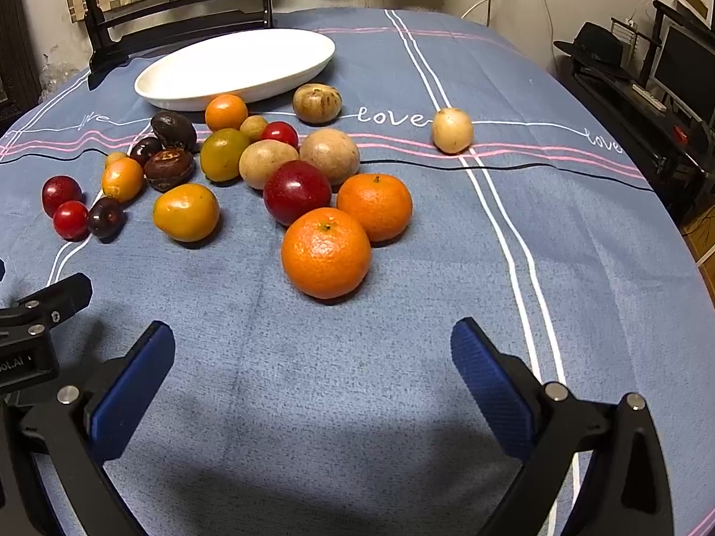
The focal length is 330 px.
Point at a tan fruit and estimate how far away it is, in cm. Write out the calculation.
Location: (263, 156)
Endpoints: (243, 178), (284, 143)
Span in the image = √((284 − 243)² + (178 − 143)²) = 54 px
Actual span ≈ 3.7 cm
Depth = focal length × actual span ÷ span in the image = 330 × 3.7 ÷ 54 = 22.6 cm
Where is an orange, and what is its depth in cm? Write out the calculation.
Location: (325, 251)
Endpoints: (303, 215), (349, 292)
Span in the image = √((349 − 303)² + (292 − 215)²) = 90 px
Actual span ≈ 4.4 cm
Depth = focal length × actual span ÷ span in the image = 330 × 4.4 ÷ 90 = 16.1 cm
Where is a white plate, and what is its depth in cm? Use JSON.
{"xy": [260, 63], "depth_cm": 40.7}
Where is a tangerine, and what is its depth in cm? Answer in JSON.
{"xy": [227, 110], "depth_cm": 27.2}
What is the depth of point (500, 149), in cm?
24.6
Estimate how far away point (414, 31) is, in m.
0.460
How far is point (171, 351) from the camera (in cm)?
10.4
